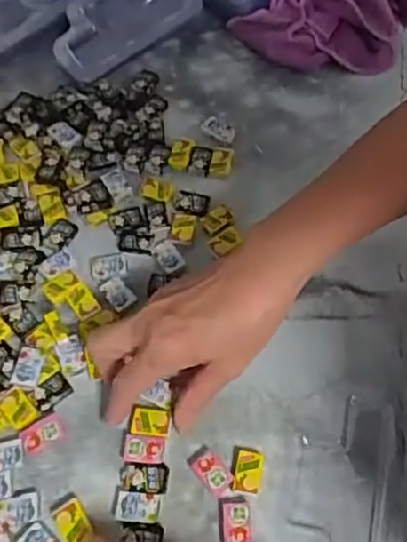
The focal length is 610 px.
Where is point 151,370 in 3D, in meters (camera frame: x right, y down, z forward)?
(-0.030, 0.060, 0.383)

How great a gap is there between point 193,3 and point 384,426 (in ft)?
1.391

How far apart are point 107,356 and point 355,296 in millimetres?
187

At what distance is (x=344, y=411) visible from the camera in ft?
1.387

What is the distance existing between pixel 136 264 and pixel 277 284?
0.144 meters

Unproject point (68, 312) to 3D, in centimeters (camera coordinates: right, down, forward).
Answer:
(-9.7, 2.9, 46.6)

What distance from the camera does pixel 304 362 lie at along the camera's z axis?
1.452 ft

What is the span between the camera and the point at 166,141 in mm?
529

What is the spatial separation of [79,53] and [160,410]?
1.108 feet

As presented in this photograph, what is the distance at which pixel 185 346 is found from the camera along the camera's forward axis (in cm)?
37.4

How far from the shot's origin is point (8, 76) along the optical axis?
1.909 feet

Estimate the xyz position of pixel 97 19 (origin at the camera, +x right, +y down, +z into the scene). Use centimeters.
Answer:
(-9.9, -23.7, 57.9)

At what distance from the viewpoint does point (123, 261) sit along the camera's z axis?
1.565ft

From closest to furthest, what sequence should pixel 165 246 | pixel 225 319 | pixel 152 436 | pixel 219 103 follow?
pixel 225 319 < pixel 152 436 < pixel 165 246 < pixel 219 103

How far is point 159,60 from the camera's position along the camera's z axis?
1.919ft

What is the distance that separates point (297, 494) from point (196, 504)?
6.5 centimetres

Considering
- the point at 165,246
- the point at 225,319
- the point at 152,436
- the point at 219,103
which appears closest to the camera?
the point at 225,319

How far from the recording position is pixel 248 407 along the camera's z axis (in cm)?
43.2

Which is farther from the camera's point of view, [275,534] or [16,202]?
[16,202]

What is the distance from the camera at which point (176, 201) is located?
502 millimetres

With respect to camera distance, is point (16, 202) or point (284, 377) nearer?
point (284, 377)

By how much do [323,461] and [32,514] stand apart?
0.612 ft

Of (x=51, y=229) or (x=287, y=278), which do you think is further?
(x=51, y=229)
